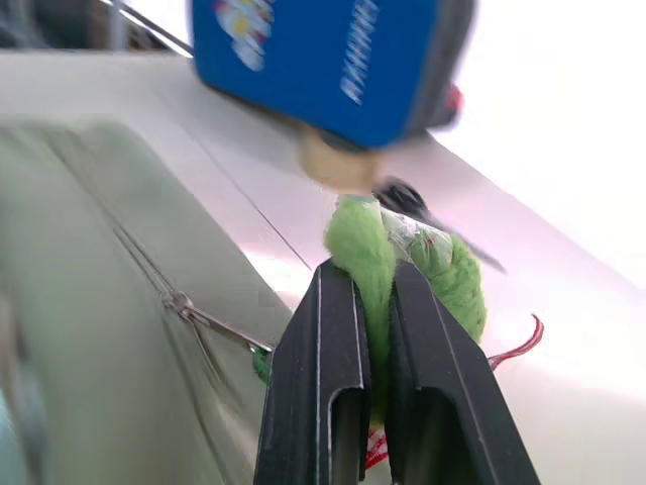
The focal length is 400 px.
Ranking pixel (363, 253) and pixel (128, 248) by depth, the farther comes out as pixel (128, 248).
Ranking pixel (469, 286) and pixel (372, 302) by depth, the farther comes out as pixel (469, 286).
Ranking pixel (430, 355) and pixel (377, 211) by depth, the farther comes out as pixel (377, 211).
In camera coordinates, the lime plush near (373, 254) has a depth of 7.5 cm.
From pixel (469, 286) to the lime plush near (373, 254) it is 4.8 cm.
The distance from the camera to pixel (363, 226) is 7.9 cm.
Going straight from pixel (363, 226) to pixel (363, 253) covers 0.6 cm.
